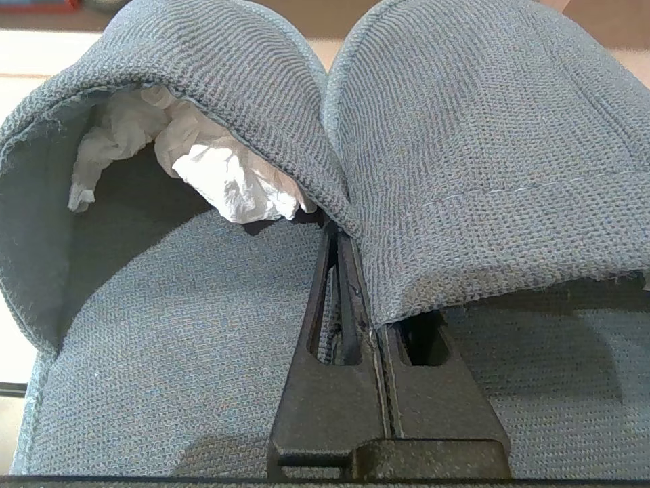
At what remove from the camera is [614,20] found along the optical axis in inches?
30.13

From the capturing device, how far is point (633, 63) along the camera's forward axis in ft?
2.447

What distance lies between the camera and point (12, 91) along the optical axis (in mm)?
693

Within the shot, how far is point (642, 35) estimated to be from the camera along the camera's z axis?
0.759 metres

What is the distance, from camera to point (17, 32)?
647mm

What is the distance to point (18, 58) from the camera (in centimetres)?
63.9
